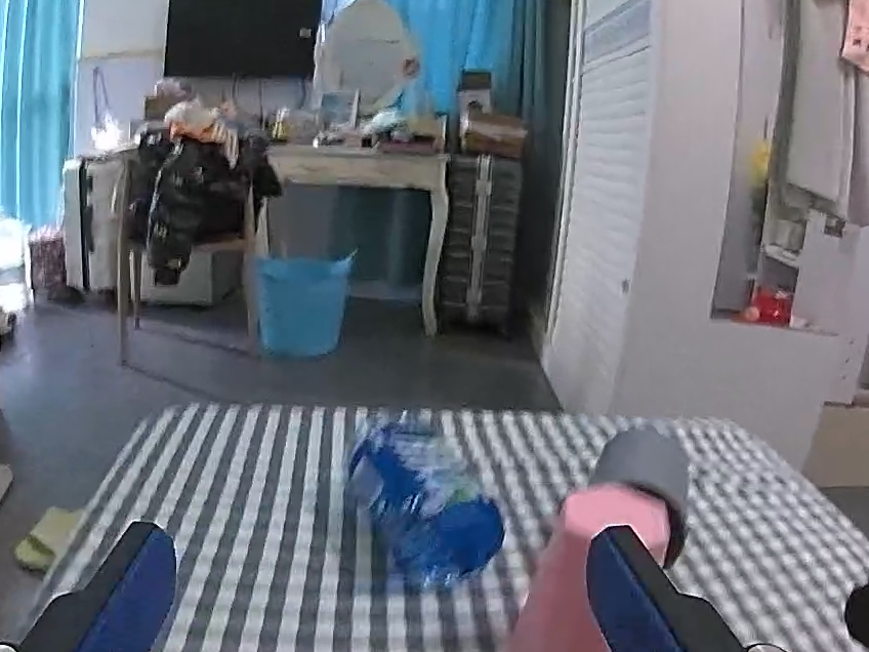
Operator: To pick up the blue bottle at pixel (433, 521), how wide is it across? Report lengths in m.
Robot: Approximately 0.064 meters.
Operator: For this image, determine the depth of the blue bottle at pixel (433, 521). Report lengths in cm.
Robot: Close to 32.1 centimeters.
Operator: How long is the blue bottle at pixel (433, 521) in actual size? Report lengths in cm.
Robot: Maybe 10.7 centimeters.
